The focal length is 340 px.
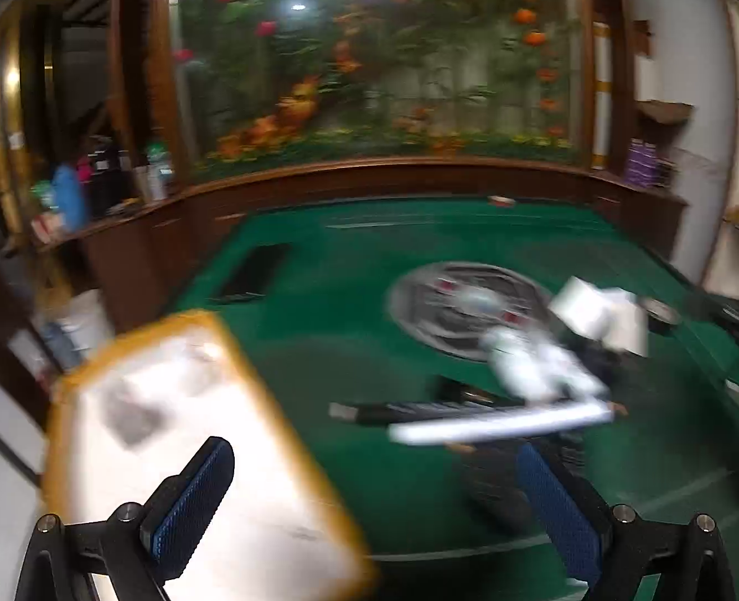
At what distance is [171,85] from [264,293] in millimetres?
1336

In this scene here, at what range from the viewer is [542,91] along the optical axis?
1137mm

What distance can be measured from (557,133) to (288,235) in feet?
4.351

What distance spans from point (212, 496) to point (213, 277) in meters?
0.441

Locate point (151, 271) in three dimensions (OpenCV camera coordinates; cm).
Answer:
(-97.6, -15.6, 129.9)

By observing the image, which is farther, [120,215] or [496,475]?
[120,215]

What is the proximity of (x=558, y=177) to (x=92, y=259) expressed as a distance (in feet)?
7.094

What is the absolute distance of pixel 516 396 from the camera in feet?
0.765

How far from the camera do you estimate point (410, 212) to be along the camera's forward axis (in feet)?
2.089

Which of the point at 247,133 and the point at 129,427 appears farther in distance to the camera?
the point at 247,133

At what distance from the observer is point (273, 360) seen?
310 millimetres

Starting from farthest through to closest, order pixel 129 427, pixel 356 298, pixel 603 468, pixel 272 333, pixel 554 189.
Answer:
pixel 554 189 > pixel 356 298 > pixel 272 333 > pixel 129 427 > pixel 603 468

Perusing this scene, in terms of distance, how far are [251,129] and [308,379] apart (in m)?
1.294

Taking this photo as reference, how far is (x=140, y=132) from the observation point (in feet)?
3.820

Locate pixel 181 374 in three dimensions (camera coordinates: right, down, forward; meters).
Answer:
(-0.164, 0.060, 0.258)

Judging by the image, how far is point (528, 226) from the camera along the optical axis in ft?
1.850

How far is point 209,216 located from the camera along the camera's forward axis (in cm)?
134.0

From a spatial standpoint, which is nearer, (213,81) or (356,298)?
(356,298)

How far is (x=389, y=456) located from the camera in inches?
8.48

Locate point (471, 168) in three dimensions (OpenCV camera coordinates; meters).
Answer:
(0.404, -0.538, 1.252)

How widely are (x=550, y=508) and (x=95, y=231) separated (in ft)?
5.722

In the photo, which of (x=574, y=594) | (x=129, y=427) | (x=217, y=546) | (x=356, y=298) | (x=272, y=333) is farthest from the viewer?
(x=356, y=298)

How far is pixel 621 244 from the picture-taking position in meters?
0.513
